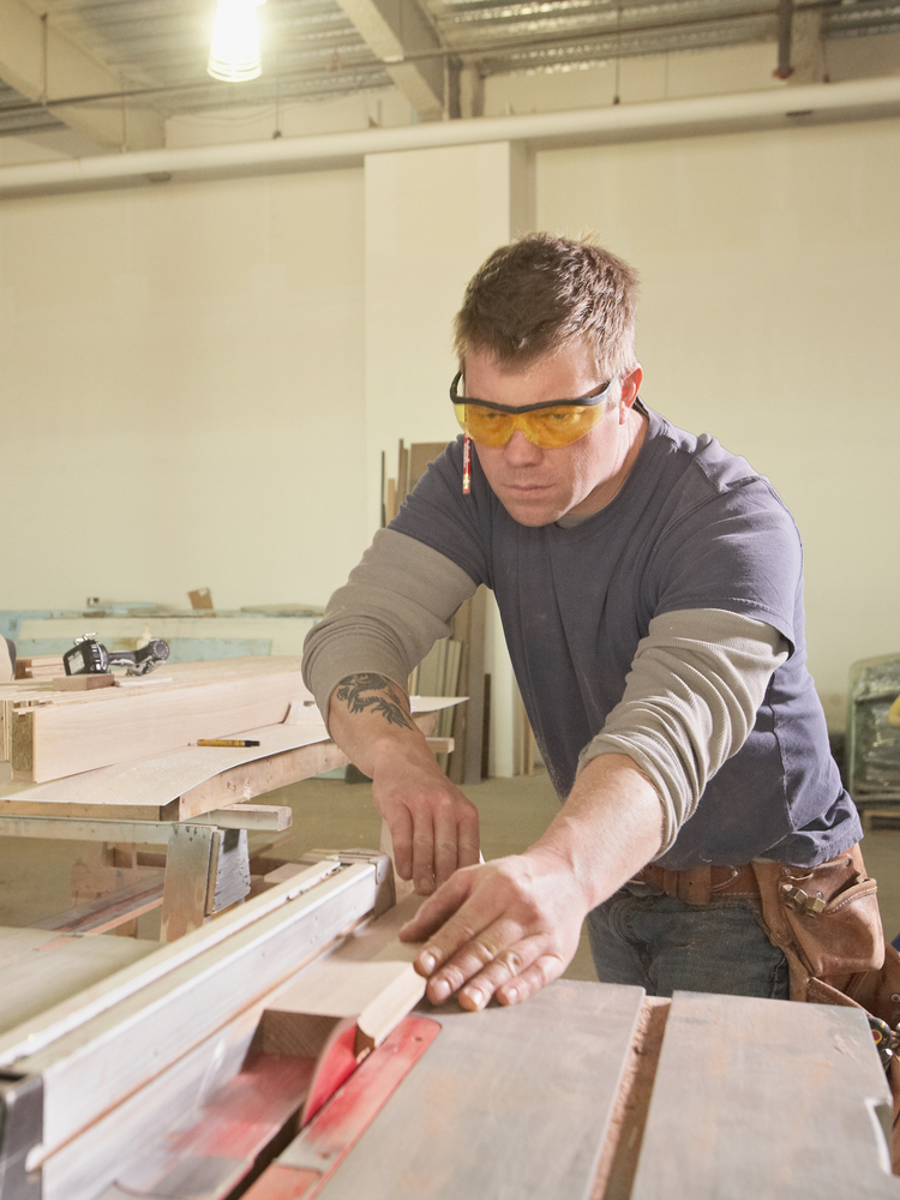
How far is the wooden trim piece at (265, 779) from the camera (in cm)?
216.8
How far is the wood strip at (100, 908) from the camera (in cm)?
246.7
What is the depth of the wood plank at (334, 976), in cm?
97.4
